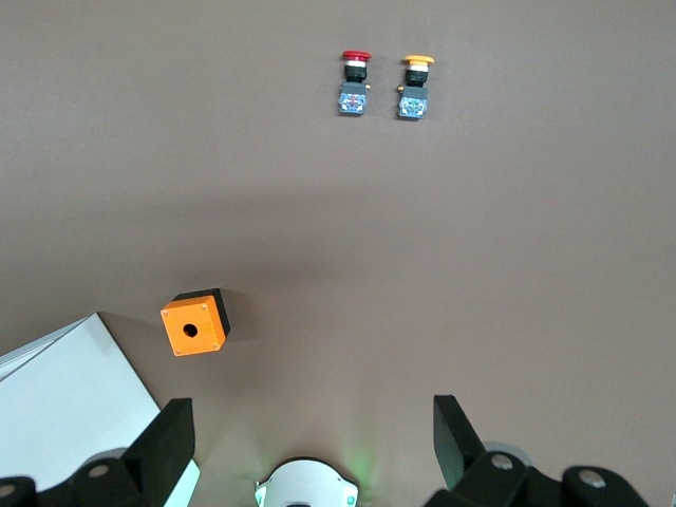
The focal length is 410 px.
Prompt: How far is the point at (x=314, y=300) from me, looking through this camera (metres)? Roughly is fine. Just the number.
Response: 0.65

Prompt: Let me check the distance from the point at (x=464, y=99) to the point at (x=187, y=190). I need it in metres. Roughly is fine. Just the number.
Response: 0.42

Prompt: What depth would a depth sensor at the camera report for the point at (x=464, y=99) (metres)? Roughly is fine. Just the number.
Response: 0.56

Prompt: Please compare the point at (x=34, y=362) and the point at (x=297, y=407) and say which is nearer to the camera.
Response: point at (x=34, y=362)

Prompt: What is the depth value of the point at (x=263, y=410) (metres)? Roughly is fine. Just the number.
Response: 0.71

Prompt: The point at (x=187, y=190): more than 0.87 m from the lens or not?
Response: no

